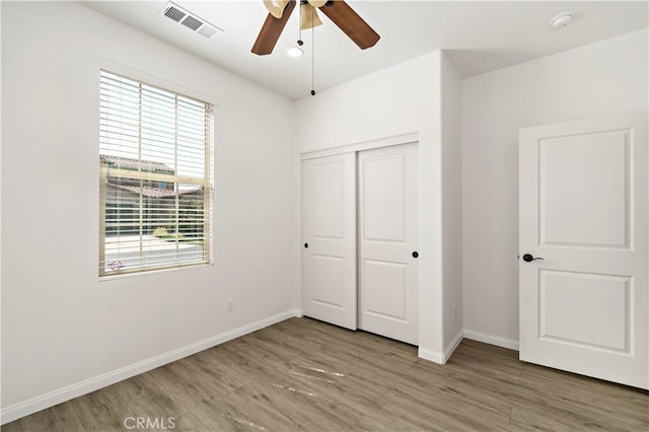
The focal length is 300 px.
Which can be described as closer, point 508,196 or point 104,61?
point 104,61

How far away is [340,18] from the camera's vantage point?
1.71 m

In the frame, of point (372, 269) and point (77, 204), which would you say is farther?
point (372, 269)

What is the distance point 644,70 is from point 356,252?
2922 millimetres

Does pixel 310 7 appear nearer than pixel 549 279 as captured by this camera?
Yes

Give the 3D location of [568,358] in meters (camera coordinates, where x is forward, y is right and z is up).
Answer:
(2.51, 2.04, -1.19)

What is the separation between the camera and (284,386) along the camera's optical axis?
7.59 ft

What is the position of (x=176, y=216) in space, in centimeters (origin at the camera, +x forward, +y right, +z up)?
(280, -138, 0)

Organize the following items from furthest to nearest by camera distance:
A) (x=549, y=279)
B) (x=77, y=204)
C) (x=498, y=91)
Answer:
(x=498, y=91) → (x=549, y=279) → (x=77, y=204)

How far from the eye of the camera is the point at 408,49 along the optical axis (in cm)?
273

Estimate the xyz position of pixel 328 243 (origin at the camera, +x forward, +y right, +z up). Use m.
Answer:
(3.67, 0.04, -0.34)

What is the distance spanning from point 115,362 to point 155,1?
8.95 ft

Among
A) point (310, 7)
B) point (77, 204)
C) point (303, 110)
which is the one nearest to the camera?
point (310, 7)

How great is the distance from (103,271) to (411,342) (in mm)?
2818

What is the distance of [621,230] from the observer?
7.71 ft

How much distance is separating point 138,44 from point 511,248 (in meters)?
3.90

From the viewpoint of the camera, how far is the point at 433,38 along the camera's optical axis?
2557mm

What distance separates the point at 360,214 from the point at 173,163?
1.97m

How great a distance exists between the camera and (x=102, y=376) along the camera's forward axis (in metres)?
2.28

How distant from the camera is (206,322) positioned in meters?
2.98

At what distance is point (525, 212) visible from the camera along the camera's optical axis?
8.88 feet

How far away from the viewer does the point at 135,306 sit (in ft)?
8.14

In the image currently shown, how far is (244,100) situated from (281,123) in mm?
582
